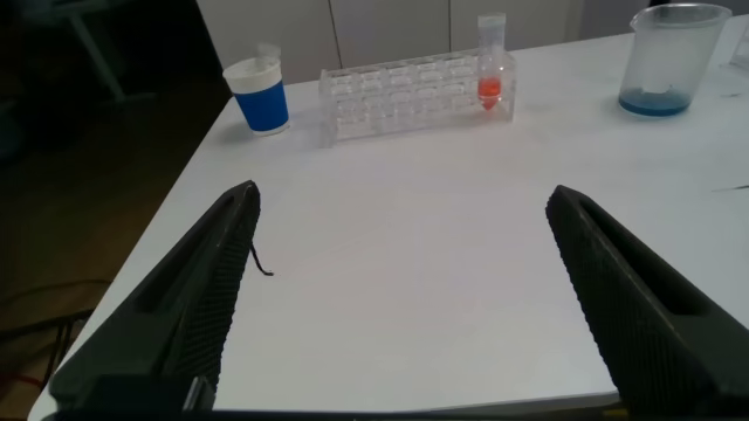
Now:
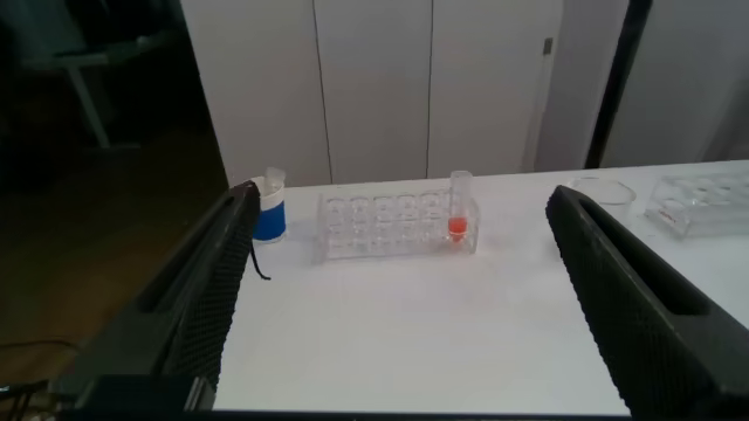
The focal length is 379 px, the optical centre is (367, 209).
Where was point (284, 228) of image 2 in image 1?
[287, 118]
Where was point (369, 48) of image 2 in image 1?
out of view
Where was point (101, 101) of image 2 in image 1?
[109, 50]
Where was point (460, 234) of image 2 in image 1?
[493, 97]
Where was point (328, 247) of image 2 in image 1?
[336, 128]
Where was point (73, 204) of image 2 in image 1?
[97, 155]
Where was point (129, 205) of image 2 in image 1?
[150, 152]
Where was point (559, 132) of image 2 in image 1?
[605, 17]
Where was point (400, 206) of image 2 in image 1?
[418, 71]
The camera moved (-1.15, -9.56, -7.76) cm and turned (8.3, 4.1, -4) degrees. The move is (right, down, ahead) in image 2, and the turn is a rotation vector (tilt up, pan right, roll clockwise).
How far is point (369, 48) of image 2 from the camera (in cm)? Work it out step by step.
Match in image 1: out of view, so can't triangulate
Depth by eye ≈ 131.6 cm
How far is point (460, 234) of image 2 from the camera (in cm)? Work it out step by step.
Match in image 1: (493, 97)
Lens distortion: small
Without the rotation = (493, 97) rotated by (-8.3, -4.1, 4) degrees = (466, 164)
Parallax in y = 164 - 234 = -70 px
Pixels from centre = 164 - 209 = -45 px
Depth = (focal length · move down - pixels from centre · move ahead) / parallax = (379 · (-9.56) - (-45) · (-7.76)) / (-70) = (-3623.24 - 349.2) / (-70) = -3972.44 / (-70) = 56.7 cm
